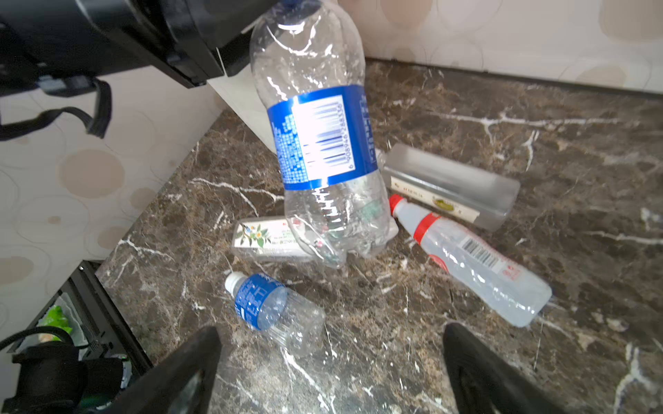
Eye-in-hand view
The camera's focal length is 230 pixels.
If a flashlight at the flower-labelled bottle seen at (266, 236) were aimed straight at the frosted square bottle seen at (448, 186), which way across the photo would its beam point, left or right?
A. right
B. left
A. right
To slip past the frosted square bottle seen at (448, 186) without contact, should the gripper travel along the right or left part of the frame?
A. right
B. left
B. left
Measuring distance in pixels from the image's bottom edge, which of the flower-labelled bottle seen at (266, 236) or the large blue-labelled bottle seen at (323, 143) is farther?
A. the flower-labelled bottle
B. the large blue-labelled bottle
B. the large blue-labelled bottle
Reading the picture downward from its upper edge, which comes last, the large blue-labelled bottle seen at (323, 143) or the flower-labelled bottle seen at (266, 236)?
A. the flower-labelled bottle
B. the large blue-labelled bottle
A. the flower-labelled bottle
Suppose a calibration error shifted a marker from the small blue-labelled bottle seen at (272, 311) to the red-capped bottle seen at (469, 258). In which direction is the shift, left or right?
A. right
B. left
A. right
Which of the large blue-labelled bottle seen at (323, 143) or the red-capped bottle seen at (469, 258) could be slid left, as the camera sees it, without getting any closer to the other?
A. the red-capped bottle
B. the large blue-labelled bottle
B. the large blue-labelled bottle
